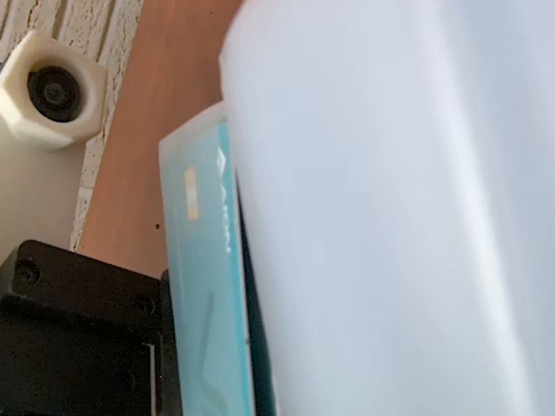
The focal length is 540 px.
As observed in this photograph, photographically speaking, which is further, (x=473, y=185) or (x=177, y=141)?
(x=177, y=141)

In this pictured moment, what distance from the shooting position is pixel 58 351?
0.159 metres

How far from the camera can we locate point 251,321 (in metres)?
0.100

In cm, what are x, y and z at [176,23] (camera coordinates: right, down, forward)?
(-6.7, -11.3, 35.4)

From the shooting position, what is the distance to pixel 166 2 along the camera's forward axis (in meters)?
0.399

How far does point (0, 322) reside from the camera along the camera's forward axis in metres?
0.151

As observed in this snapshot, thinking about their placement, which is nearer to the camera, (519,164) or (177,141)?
(519,164)

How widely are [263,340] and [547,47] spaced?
67 millimetres

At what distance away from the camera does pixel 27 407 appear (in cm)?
14.6

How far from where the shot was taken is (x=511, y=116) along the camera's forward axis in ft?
0.164

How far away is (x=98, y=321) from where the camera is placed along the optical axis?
167 millimetres

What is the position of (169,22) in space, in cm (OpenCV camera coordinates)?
(-7.5, -12.0, 37.1)

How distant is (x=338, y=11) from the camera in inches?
2.44

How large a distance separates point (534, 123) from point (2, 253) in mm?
173

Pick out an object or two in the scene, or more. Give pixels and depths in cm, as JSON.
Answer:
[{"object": "teal credit card", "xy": [209, 329], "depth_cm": 11.9}]

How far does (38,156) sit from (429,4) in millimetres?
169

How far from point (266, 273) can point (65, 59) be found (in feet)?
0.457
